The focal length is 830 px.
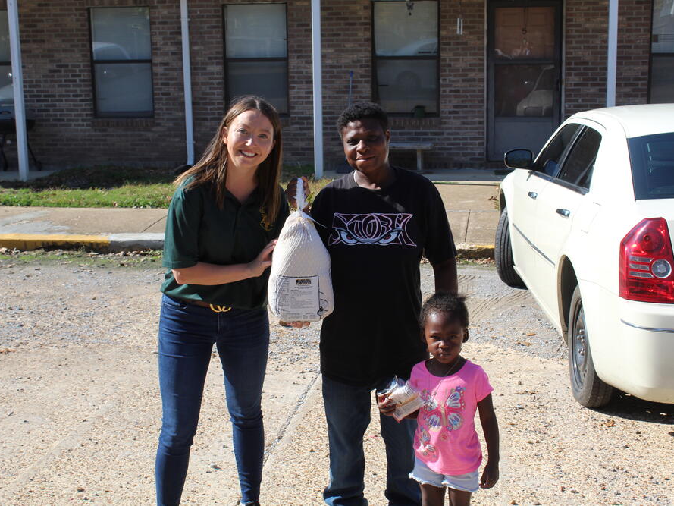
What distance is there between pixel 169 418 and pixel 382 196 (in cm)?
111

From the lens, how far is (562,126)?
612 cm

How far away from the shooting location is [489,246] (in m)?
7.91

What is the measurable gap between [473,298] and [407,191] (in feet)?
12.7

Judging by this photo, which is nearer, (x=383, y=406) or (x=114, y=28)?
(x=383, y=406)

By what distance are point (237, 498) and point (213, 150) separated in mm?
1482

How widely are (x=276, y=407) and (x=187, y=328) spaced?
1543 mm

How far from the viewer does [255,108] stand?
9.94ft

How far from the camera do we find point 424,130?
501 inches

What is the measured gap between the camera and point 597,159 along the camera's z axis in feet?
15.2

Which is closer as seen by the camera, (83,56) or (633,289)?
(633,289)

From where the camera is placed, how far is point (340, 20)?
1254 cm

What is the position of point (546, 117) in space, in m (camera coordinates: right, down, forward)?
(3.19, -2.07, 12.73)

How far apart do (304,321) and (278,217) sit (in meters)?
0.53

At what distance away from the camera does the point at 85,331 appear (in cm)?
586

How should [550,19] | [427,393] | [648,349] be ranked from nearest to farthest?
[427,393]
[648,349]
[550,19]

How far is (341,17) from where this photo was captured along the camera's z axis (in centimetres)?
1253

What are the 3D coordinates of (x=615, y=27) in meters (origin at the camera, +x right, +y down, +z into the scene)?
(3.57, -2.89, 10.70)

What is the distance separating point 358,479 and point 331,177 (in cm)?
880

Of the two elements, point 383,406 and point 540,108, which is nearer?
point 383,406

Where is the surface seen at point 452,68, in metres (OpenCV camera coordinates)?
(1.74, -2.76, 12.52)

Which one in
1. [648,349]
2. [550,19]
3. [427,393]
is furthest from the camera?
[550,19]

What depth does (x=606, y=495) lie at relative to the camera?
349cm
